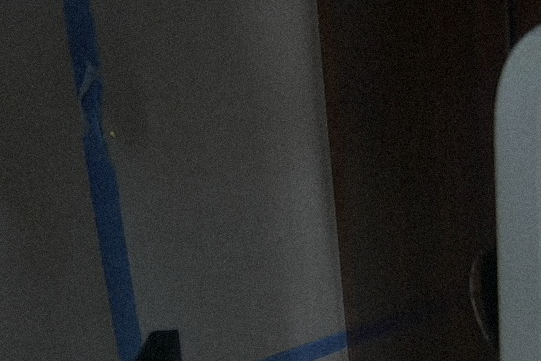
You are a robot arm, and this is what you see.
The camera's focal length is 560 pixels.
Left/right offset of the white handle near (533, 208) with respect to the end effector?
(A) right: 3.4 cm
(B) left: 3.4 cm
A
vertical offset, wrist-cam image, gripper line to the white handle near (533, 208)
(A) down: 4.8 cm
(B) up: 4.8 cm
B
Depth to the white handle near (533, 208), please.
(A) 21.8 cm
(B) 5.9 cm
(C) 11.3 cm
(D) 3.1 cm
C
